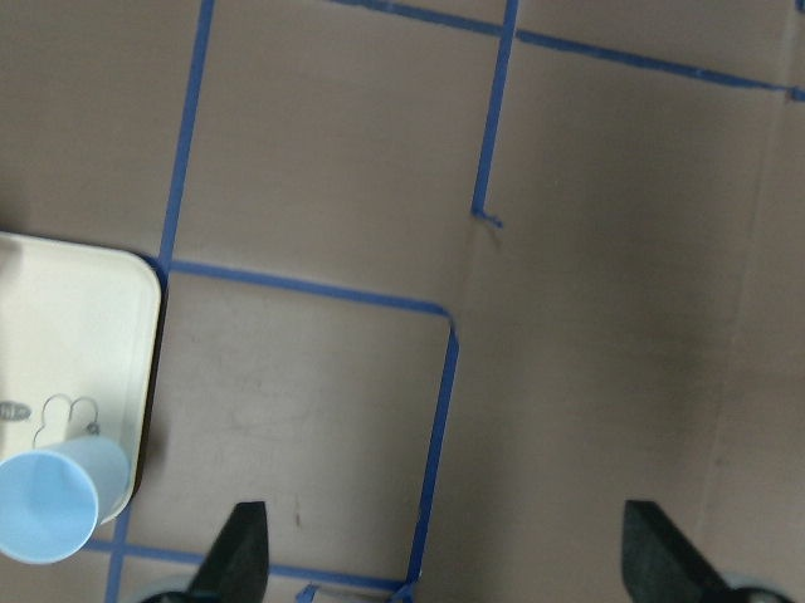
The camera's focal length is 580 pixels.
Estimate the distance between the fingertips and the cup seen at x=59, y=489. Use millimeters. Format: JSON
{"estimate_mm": 408}
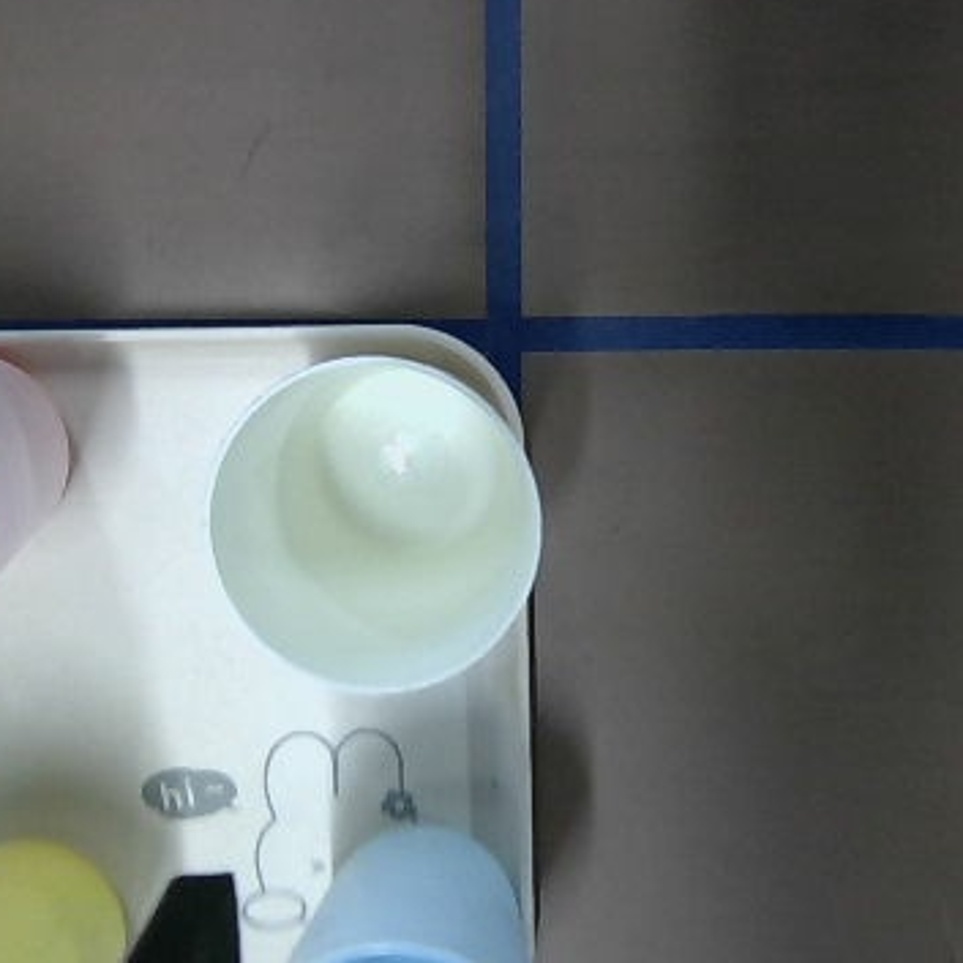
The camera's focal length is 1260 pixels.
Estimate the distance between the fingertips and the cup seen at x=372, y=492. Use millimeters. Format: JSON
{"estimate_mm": 221}
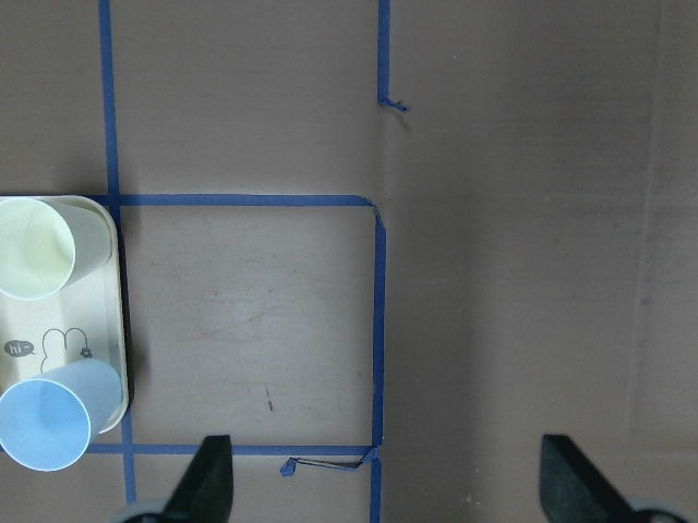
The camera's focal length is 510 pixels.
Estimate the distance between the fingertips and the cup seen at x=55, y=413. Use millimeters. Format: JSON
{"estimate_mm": 409}
